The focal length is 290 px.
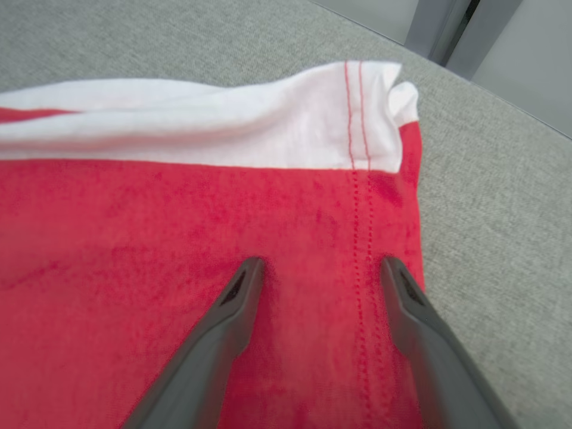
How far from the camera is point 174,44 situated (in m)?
0.126

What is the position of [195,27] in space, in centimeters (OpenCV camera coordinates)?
(-3.7, -7.6, 12.9)

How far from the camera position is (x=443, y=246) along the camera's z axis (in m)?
0.087

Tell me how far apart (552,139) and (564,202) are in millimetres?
26

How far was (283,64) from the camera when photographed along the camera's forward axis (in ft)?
0.392

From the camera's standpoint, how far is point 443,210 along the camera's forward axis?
91mm

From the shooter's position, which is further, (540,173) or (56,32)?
(56,32)

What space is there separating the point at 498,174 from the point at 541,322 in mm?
49

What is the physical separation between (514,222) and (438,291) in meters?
0.035

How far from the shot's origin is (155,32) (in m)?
0.129

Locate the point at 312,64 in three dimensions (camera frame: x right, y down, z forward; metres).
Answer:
(0.011, -0.059, 0.120)

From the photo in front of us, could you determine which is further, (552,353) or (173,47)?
(173,47)

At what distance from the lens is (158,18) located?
0.436 ft

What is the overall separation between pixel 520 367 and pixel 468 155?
0.226ft

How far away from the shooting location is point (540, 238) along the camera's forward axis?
8.5 centimetres

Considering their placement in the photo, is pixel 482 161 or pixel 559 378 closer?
pixel 559 378

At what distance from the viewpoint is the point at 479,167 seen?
0.096m
